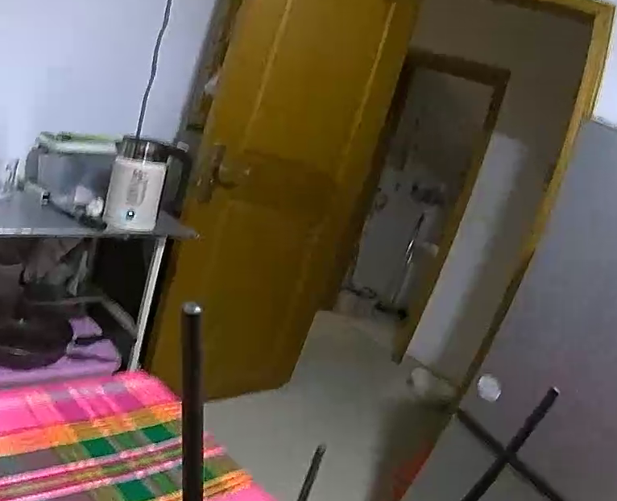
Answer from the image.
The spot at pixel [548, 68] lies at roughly 8.6 ft from the camera.
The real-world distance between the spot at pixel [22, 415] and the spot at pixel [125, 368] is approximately 3.3 ft.
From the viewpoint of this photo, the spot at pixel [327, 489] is 5.4 ft away.
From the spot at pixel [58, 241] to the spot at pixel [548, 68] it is 9.1 ft.
